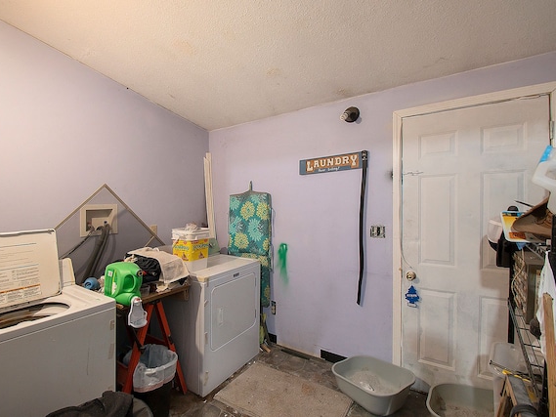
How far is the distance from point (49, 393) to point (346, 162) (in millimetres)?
2348

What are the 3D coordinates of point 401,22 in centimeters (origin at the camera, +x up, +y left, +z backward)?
(103, -68, -151)

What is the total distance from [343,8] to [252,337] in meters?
2.54

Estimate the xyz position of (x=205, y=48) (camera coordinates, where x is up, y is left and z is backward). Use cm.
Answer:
(110, 50, -181)

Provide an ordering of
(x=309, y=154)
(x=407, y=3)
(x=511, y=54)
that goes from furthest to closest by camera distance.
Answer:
1. (x=309, y=154)
2. (x=511, y=54)
3. (x=407, y=3)

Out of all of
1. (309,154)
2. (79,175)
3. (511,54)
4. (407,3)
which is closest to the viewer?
(407,3)

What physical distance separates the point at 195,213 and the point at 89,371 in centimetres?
182

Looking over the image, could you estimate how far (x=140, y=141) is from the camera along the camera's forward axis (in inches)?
95.2

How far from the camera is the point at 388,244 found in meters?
2.17

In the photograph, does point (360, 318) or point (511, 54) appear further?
point (360, 318)

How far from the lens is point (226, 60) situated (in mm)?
1916

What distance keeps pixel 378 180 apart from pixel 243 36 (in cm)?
144

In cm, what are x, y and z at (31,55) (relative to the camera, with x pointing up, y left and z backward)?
(106, 171, -178)

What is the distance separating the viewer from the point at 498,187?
1.80m

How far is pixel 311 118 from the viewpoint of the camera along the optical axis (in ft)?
8.14

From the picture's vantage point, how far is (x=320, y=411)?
185 centimetres

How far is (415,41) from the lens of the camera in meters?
1.63

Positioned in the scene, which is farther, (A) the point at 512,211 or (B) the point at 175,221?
(B) the point at 175,221

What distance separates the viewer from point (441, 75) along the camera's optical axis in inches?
76.2

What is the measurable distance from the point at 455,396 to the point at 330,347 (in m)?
0.93

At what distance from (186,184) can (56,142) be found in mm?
1175

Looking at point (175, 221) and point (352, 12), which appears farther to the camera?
point (175, 221)

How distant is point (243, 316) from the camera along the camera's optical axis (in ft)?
7.64
